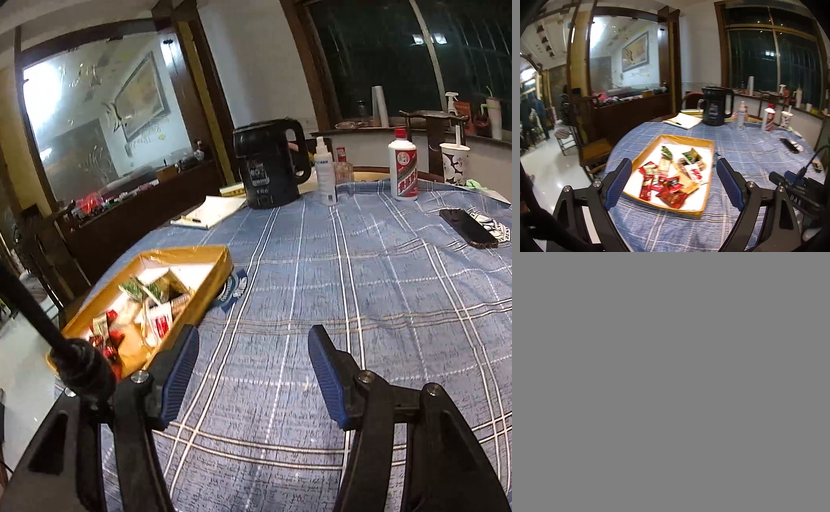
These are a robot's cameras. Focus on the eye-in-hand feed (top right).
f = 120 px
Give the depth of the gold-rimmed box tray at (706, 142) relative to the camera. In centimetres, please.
46.2 cm
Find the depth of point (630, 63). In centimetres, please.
140.2 cm
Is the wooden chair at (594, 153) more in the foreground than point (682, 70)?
yes
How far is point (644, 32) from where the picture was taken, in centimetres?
138.7 cm
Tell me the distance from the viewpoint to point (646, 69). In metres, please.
1.619 m
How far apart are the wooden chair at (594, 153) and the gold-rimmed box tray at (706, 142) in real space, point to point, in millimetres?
1022 mm
